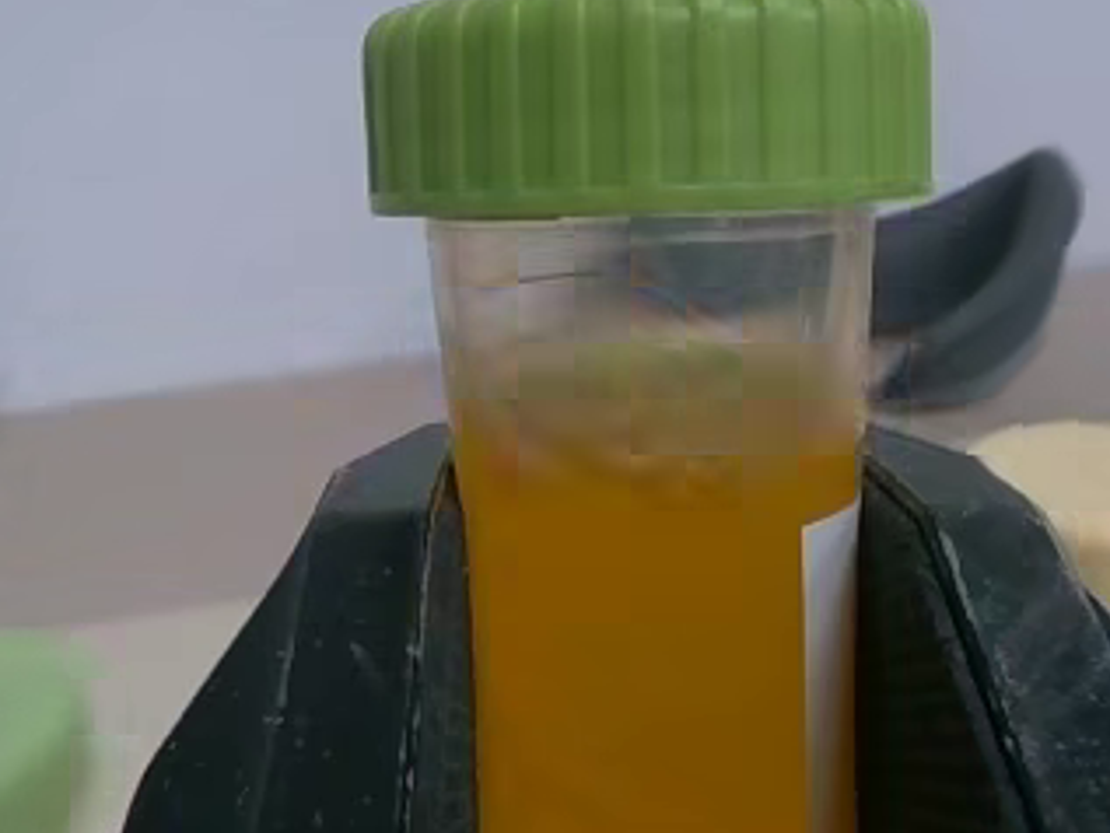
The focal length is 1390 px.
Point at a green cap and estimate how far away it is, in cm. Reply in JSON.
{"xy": [653, 96], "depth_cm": 6.8}
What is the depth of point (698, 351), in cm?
7.2
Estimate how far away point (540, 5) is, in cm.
6.9
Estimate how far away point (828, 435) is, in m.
0.077
